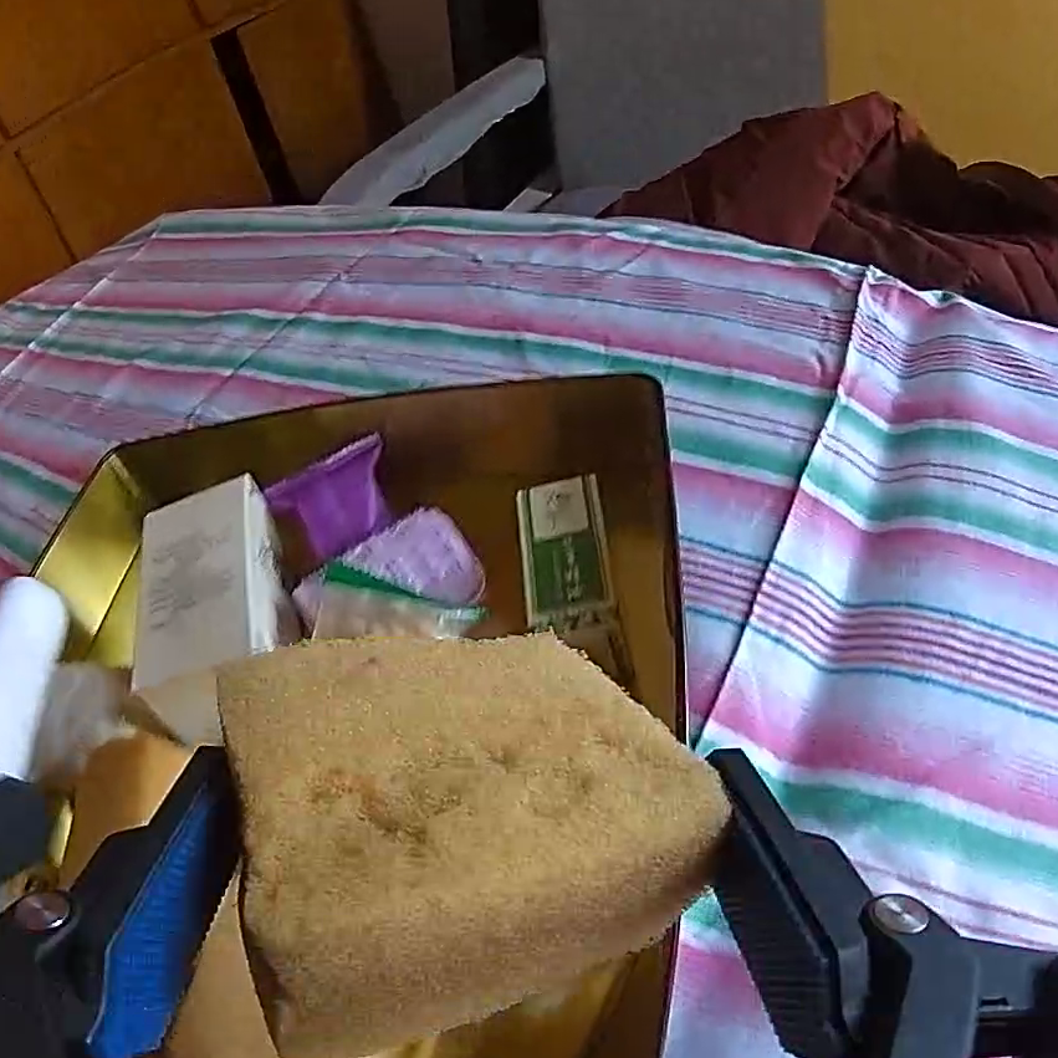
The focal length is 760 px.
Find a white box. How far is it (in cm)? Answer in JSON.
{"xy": [209, 588], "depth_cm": 27.0}
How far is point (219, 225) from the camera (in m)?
0.672
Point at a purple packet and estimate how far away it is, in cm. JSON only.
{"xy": [333, 491], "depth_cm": 31.4}
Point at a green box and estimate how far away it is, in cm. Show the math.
Pixel: (562, 552)
Edge pixels: (524, 557), (605, 546)
Size in the image = √((605 − 524)² + (557 − 546)²) = 82 px
Physical size ≈ 2.9 cm
Distance = focal length × physical size ÷ size in the image = 760 × 2.9 ÷ 82 = 26.9 cm
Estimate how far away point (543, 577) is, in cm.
26.0
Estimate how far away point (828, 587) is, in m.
0.270
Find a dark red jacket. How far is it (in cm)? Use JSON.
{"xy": [1041, 215], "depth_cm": 37.4}
